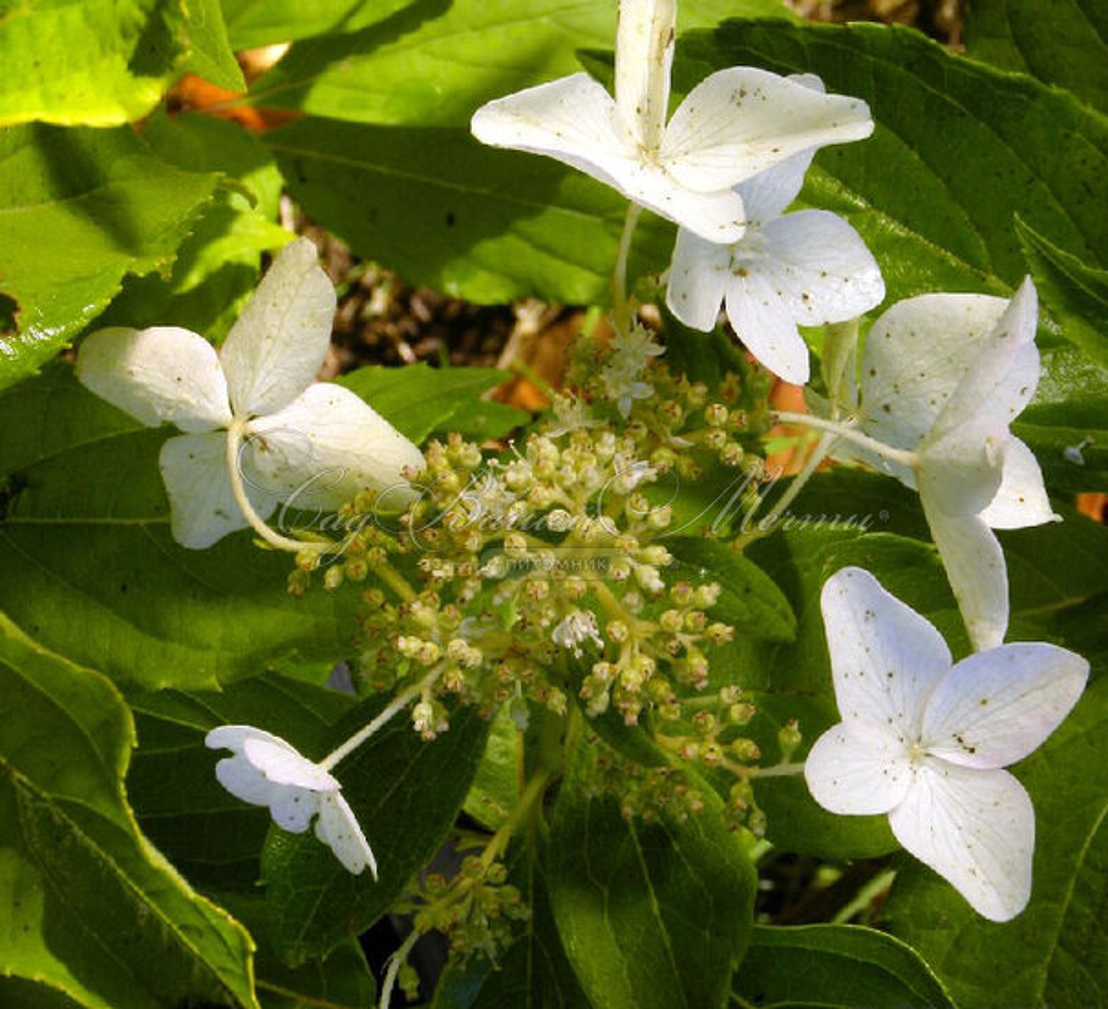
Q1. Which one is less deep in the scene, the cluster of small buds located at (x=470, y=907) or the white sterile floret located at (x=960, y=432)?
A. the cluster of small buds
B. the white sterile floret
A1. B.

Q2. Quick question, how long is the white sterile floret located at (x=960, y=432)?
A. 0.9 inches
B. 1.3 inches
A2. B.

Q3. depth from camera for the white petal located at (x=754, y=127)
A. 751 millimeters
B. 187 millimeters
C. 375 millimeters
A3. B.

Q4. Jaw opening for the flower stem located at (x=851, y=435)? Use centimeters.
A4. 0.1 centimeters.

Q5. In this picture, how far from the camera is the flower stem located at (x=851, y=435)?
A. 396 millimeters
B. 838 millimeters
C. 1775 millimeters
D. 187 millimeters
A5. D.

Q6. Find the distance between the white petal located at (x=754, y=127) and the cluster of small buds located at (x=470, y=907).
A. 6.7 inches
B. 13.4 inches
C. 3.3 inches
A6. C.

